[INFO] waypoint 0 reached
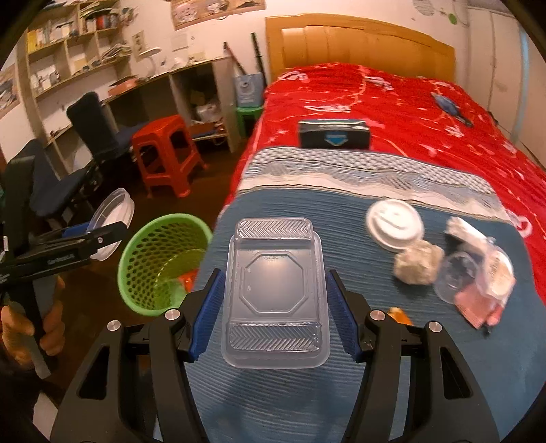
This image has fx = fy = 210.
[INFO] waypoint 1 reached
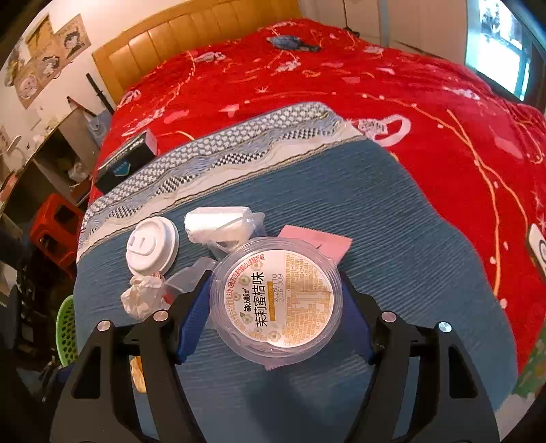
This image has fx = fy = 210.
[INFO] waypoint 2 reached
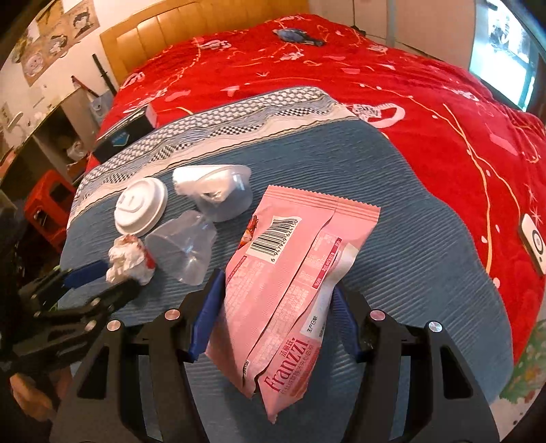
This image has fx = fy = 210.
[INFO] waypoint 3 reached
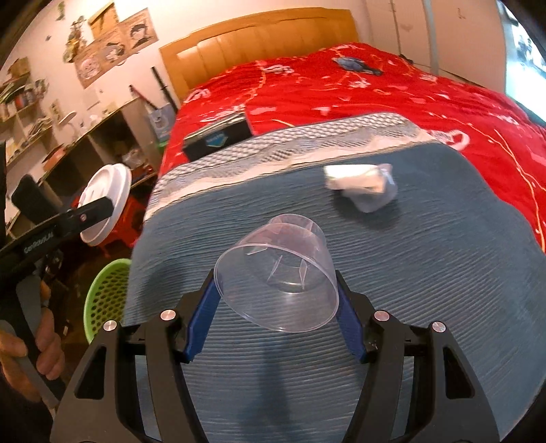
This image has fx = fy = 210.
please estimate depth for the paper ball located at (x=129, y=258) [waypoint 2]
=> 15.9 centimetres
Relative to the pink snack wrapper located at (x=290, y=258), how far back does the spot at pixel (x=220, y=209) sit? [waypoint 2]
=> 8.2 centimetres
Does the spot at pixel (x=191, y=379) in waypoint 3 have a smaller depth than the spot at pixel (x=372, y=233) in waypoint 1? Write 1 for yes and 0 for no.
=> 1
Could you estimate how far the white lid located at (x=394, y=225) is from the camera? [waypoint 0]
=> 26.2 centimetres
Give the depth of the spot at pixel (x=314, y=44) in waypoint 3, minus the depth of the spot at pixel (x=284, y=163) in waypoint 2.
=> 107.9 centimetres
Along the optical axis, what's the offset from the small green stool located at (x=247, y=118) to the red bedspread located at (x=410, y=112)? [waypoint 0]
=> -94.3 centimetres
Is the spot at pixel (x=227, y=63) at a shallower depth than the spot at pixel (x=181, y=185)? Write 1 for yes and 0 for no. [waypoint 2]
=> 0
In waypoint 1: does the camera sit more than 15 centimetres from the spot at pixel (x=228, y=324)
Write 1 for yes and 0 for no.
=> 0
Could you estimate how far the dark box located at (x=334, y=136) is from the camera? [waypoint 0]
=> 44.5 centimetres
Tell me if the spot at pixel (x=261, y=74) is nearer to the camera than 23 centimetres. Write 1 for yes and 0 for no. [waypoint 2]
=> 0
